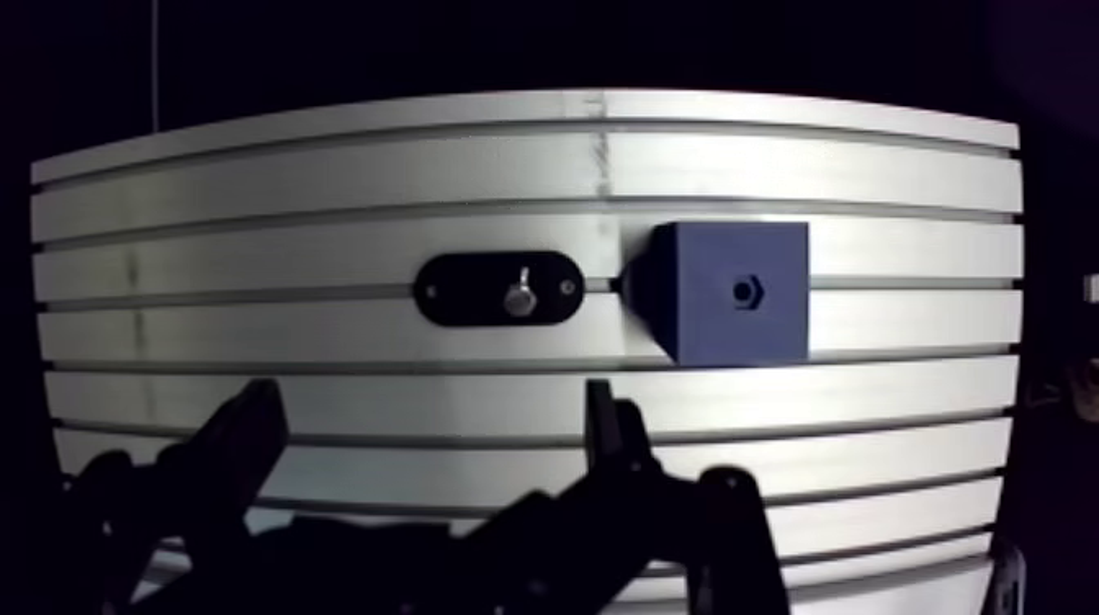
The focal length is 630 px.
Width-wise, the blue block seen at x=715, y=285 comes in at 2.9 inches.
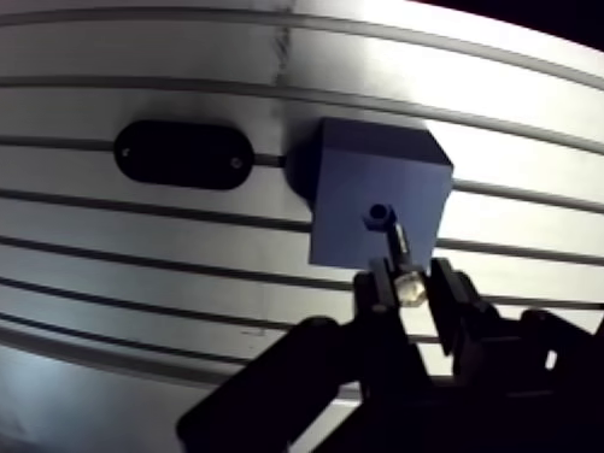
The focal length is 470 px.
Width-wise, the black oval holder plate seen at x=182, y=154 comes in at 1.8 inches.
